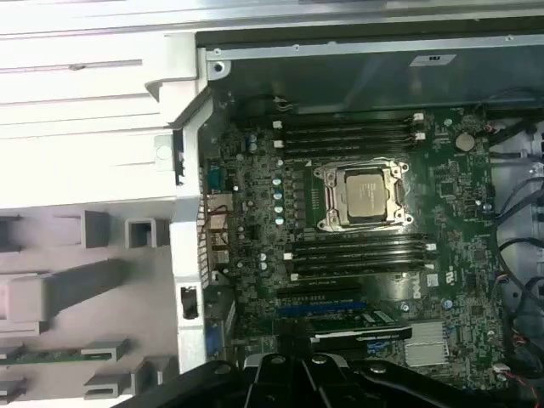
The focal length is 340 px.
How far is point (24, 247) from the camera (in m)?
0.361
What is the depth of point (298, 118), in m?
0.361
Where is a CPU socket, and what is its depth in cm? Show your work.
Location: (363, 190)
Edges: (325, 198), (403, 192)
Size in pixels = sqrt((403 - 325)**2 + (198 - 192)**2) = 78 px
Real size ~ 8.4 cm
Depth = focal length * real size / size in pixels = 340 * 8.4 / 78 = 36.6 cm
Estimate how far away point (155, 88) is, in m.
0.220
